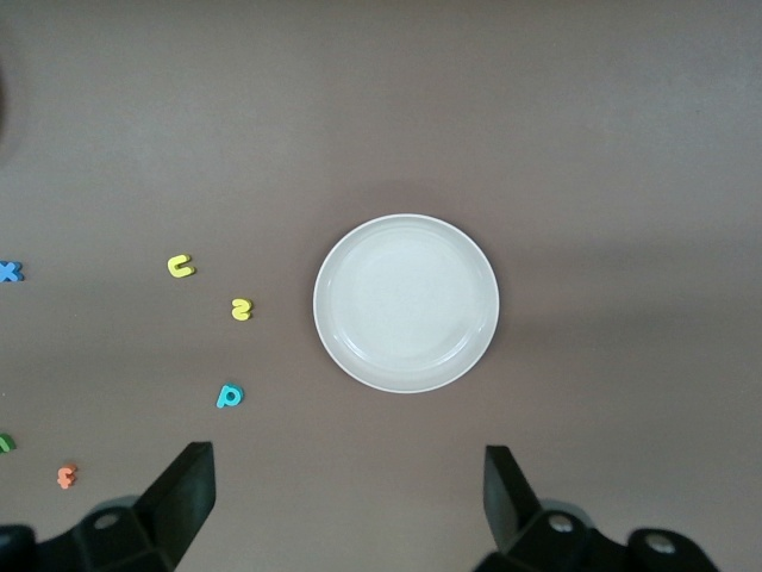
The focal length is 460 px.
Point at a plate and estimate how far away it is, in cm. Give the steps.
Location: (406, 303)
Opposite edges: (313, 303), (498, 303)
Apparent size = 498 - 313 = 185 px
Real size ≈ 19.6 cm
Depth = focal length · real size / apparent size = 460 · 19.6 / 185 = 48.7 cm
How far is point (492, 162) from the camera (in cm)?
47.7
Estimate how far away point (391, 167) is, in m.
0.48
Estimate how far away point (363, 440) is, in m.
0.56
